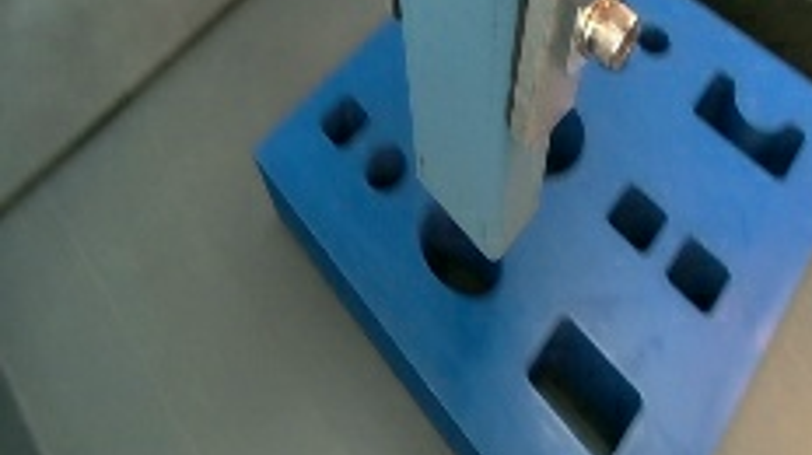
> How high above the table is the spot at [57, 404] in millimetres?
It's 0 millimetres up.
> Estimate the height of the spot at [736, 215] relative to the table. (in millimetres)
It's 49 millimetres up.
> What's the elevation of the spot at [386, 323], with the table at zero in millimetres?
It's 49 millimetres up.
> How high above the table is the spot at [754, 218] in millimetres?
It's 48 millimetres up.
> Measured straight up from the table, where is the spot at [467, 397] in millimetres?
Its height is 49 millimetres.
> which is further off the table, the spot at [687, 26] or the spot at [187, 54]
It's the spot at [687, 26].
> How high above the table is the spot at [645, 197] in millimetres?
It's 47 millimetres up.
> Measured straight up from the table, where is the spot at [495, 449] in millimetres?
It's 49 millimetres up.
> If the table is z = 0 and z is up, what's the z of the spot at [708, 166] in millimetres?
Its height is 49 millimetres.
